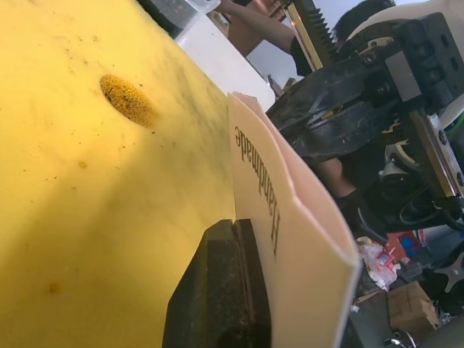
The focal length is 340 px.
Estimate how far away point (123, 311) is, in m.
0.13
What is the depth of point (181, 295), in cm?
6.7
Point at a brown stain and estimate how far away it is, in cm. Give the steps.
Pixel: (129, 100)
Opposite edges: (100, 81), (157, 119)
Apparent size = sqrt((157 - 100)^2 + (119 - 81)^2) = 69 px
Physical size ≈ 4.2 cm
Depth = focal length * physical size / apparent size = 340 * 4.2 / 69 = 20.7 cm
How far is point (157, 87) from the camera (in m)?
0.25
